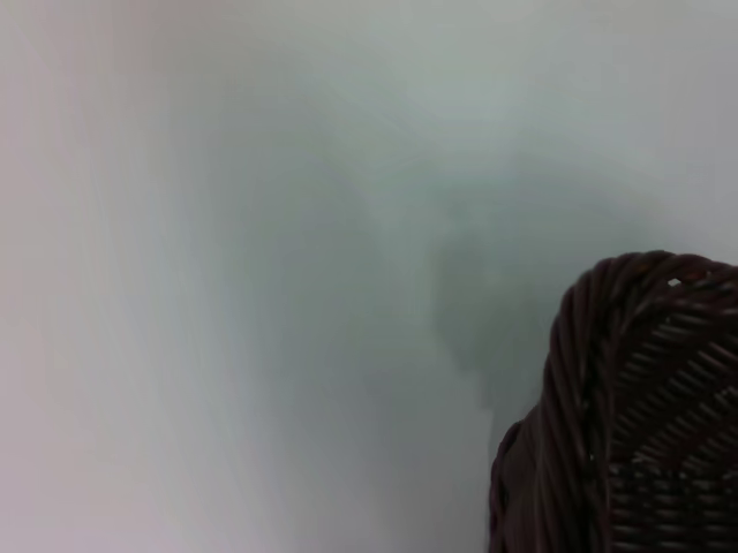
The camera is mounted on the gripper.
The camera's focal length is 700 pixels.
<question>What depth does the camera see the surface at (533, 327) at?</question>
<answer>The camera is 32.6 centimeters from the surface at (533, 327).</answer>
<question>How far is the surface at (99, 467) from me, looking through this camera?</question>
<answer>Around 29.4 centimeters.</answer>
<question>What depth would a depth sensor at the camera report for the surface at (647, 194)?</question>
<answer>About 35.1 centimeters from the camera.</answer>
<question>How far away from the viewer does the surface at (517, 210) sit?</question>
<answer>It's 34.5 centimeters away.</answer>
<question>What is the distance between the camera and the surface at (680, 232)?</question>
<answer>The surface at (680, 232) sits about 34.6 centimeters away.</answer>
